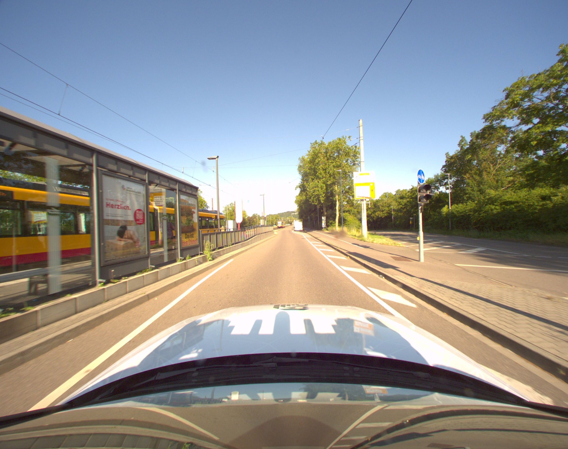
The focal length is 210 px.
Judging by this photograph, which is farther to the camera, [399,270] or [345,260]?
[345,260]

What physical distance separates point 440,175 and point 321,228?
2815cm

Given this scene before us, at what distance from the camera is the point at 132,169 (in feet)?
16.4

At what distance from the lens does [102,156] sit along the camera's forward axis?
14.0 ft

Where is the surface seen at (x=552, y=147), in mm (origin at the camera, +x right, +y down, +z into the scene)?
(16414, -4631, 13201)

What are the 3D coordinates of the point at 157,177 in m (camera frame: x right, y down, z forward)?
(-3.60, -1.23, 5.84)

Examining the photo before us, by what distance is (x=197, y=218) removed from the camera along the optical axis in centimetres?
807

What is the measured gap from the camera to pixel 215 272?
275 inches

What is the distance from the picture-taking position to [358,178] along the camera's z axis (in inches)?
816

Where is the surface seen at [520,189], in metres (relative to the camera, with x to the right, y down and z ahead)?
(27.41, -3.95, 25.04)

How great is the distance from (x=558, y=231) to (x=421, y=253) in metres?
14.1

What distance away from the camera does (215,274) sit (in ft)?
22.4

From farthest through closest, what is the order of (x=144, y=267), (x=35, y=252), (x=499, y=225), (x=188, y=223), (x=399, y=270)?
(x=499, y=225) > (x=35, y=252) > (x=188, y=223) > (x=399, y=270) > (x=144, y=267)

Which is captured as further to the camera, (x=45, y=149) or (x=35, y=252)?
(x=35, y=252)

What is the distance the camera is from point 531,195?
1959 centimetres

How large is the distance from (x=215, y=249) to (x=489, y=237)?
79.7 ft

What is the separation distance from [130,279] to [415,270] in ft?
25.1

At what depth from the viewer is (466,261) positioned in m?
8.68

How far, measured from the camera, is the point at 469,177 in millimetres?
32829

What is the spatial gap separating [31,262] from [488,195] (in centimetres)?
4024

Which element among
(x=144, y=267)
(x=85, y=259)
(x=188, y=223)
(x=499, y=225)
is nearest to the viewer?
(x=144, y=267)

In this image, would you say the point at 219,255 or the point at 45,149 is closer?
the point at 45,149

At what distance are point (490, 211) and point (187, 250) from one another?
1062 inches
